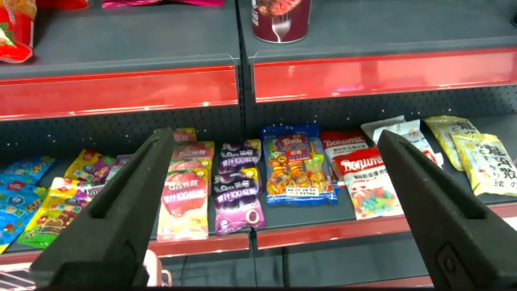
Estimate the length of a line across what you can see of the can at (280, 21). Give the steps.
Real size ≈ 6.1 cm
Endpoints: (252, 21), (308, 21)
Size in pixels = 308 - 252 = 56 px
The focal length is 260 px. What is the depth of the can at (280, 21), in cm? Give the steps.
Distance = focal length · real size / size in pixels = 260 · 6.1 / 56 = 28.3 cm
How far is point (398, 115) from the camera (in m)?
0.760
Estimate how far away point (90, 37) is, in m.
0.301
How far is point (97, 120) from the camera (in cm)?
64.9
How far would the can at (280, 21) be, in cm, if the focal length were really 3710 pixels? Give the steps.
Distance = focal length · real size / size in pixels = 3710 · 6.1 / 56 = 404.1 cm
